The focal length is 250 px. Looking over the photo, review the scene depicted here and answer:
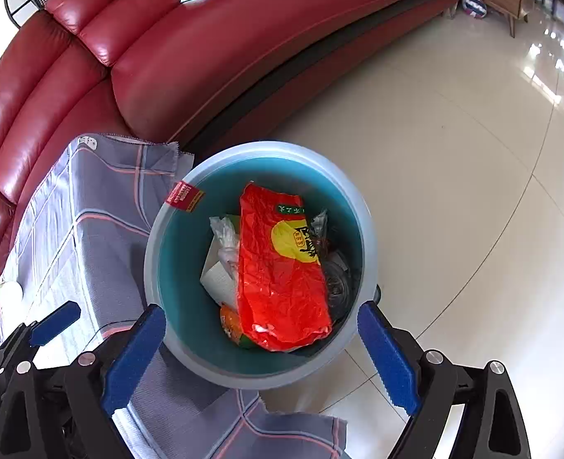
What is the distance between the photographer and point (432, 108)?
0.65 metres

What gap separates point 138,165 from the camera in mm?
416

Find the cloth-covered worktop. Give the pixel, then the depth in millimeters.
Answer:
(100, 227), 248 millimeters

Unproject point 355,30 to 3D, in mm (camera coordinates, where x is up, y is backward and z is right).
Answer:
(529, -503, 207)

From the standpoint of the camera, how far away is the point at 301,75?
0.54 metres

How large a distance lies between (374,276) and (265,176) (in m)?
0.16

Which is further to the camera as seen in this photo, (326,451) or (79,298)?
(326,451)

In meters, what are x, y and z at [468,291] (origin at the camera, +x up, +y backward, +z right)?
(-0.146, -0.491, 0.468)

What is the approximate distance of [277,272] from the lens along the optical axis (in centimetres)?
22.2

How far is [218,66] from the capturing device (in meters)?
0.41

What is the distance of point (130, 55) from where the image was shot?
0.55 m

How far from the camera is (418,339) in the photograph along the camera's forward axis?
1.644 feet

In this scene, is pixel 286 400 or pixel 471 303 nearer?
pixel 471 303

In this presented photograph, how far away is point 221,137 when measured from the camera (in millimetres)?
541

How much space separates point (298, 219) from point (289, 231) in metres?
0.03

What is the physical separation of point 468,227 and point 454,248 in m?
0.07

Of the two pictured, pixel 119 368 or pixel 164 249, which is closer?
pixel 119 368

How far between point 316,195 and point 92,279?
0.848 feet

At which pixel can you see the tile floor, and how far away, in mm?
(451, 177), 579 mm
